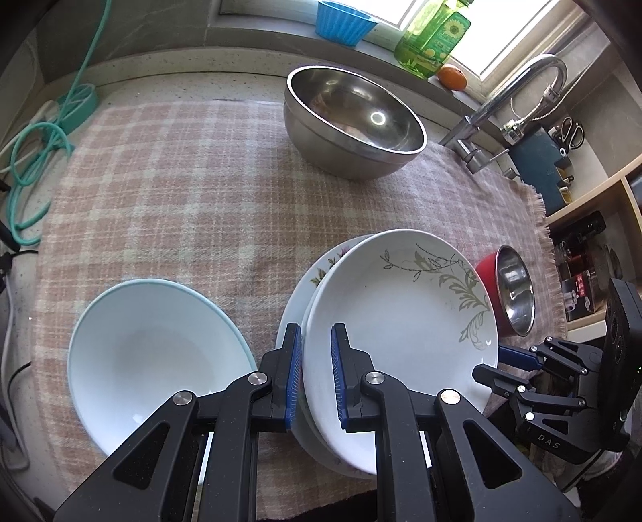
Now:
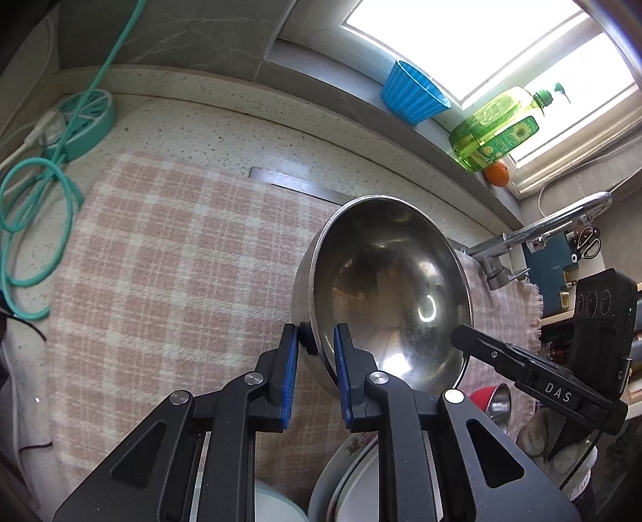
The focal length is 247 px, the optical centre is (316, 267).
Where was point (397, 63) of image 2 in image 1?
[320, 2]
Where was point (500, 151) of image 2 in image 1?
[442, 51]
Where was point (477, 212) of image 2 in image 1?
[446, 118]
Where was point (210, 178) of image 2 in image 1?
[175, 104]
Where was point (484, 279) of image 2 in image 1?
[463, 165]
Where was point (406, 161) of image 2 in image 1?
hidden
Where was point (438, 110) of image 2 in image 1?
[370, 28]
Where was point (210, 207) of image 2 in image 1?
[176, 118]
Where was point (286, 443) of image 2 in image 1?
[249, 292]
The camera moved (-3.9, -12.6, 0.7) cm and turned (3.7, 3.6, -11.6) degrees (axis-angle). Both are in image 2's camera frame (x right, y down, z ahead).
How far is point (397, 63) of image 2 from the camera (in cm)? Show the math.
In image 1: (320, 2)
Lens distortion: too large to triangulate
Depth ≈ 25.1 cm
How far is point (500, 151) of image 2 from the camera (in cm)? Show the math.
In image 1: (442, 51)
Lens distortion: too large to triangulate
Depth ≈ 32.5 cm
